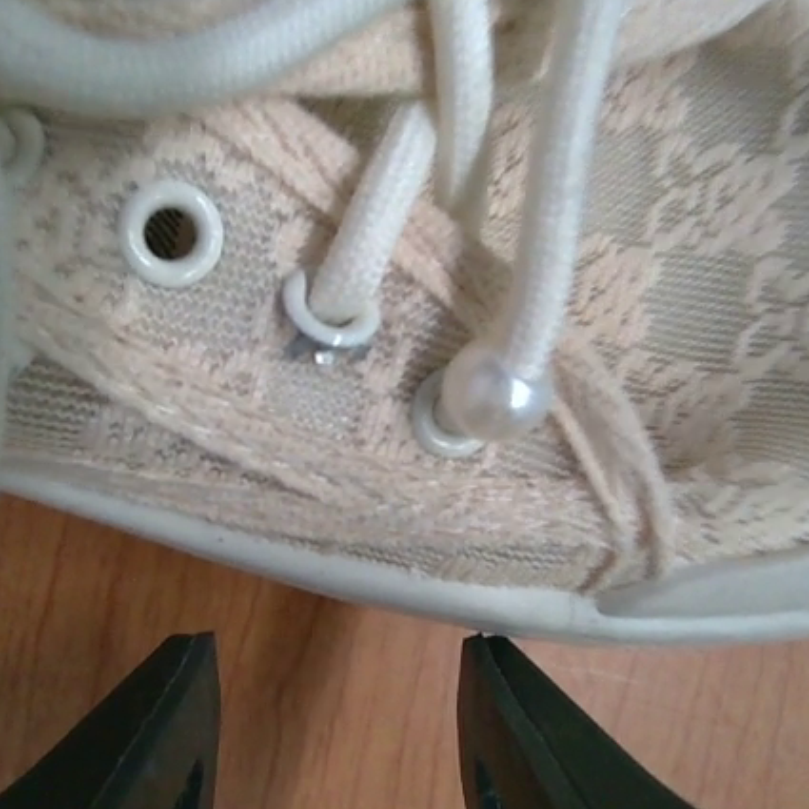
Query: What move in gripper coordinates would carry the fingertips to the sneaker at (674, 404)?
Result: right by 0.038 m, up by 0.037 m and forward by 0.006 m
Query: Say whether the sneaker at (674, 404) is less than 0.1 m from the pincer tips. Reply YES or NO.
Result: YES
